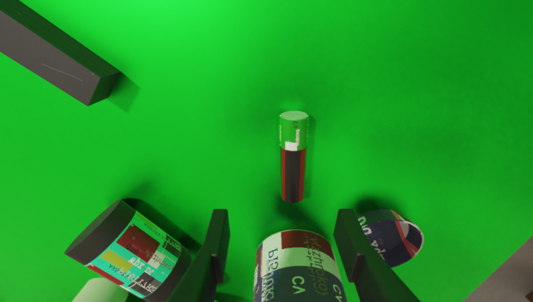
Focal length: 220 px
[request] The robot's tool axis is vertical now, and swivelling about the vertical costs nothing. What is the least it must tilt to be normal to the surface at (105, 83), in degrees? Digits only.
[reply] 90
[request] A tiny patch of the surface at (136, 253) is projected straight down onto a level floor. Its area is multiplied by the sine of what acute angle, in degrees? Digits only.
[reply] 34
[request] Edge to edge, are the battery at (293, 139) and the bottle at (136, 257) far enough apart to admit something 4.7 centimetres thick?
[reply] Yes
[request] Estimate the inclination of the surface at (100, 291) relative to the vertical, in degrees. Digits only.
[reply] 3
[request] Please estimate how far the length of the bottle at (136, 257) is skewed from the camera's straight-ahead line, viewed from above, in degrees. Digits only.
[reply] 39
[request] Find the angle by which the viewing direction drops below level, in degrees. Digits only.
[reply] 61
